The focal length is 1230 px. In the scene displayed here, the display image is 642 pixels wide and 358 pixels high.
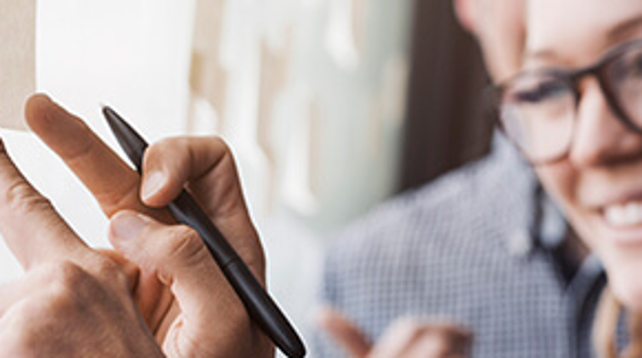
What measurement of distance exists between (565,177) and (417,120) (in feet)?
4.74

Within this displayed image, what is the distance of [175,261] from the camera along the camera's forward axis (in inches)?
29.6

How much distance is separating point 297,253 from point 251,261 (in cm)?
120

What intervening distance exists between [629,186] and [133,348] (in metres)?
0.77

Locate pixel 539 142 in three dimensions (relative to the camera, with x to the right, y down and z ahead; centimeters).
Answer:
(26, -4, 144)

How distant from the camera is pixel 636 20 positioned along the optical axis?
131cm

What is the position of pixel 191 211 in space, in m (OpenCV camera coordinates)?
(-0.08, 0.02, 0.82)

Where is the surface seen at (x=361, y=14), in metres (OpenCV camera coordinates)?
(0.07, -0.30, 2.22)

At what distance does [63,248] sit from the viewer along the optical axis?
0.71m

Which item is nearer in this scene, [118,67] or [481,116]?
[118,67]

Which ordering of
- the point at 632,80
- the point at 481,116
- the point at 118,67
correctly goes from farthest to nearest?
the point at 481,116, the point at 632,80, the point at 118,67

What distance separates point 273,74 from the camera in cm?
154

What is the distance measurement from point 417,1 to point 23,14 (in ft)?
6.82

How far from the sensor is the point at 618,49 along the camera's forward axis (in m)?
1.31

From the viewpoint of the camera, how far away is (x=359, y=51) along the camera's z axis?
2.25 meters

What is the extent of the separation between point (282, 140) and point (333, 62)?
426 mm

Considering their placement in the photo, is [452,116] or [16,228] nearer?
[16,228]

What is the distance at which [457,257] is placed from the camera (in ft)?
6.98

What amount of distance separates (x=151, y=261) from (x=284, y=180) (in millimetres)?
1030

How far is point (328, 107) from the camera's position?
2075mm

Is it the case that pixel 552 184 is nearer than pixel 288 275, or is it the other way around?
pixel 552 184

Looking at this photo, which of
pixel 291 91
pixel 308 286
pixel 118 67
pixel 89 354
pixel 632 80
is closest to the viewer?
pixel 89 354

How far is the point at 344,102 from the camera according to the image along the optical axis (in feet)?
7.29
